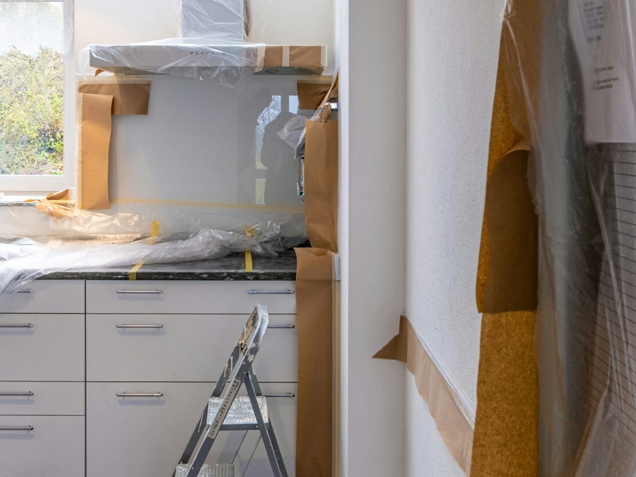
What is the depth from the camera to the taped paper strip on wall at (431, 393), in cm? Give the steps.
Edges: (387, 343), (469, 470)
Actual size parallel to the image plane ≈ 31.8 cm
Size in pixels = √((469 - 387)² + (470 - 343)²) = 151 px
Focal length ≈ 670 px
Distance from the camera = focal length × actual size / size in pixels = 670 × 31.8 / 151 = 141.1 cm
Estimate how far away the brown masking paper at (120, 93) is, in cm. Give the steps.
Edges: (78, 91), (150, 90)
Actual size parallel to the image plane ≈ 31.6 cm
Size in pixels = √((150 - 78)² + (91 - 90)²) = 72 px
Distance from the camera = focal length × actual size / size in pixels = 670 × 31.6 / 72 = 294.1 cm
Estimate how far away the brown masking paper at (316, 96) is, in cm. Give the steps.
Edges: (297, 95), (337, 95)
Actual size parallel to the image plane ≈ 17.5 cm
Size in pixels = 337 - 297 = 40 px
Distance from the camera = focal length × actual size / size in pixels = 670 × 17.5 / 40 = 293.1 cm
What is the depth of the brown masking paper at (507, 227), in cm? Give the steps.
Edges: (517, 144), (517, 311)
Actual size parallel to the image plane ≈ 19.2 cm
Size in pixels = 311 - 144 = 167 px
Distance from the camera = focal length × actual size / size in pixels = 670 × 19.2 / 167 = 77.0 cm
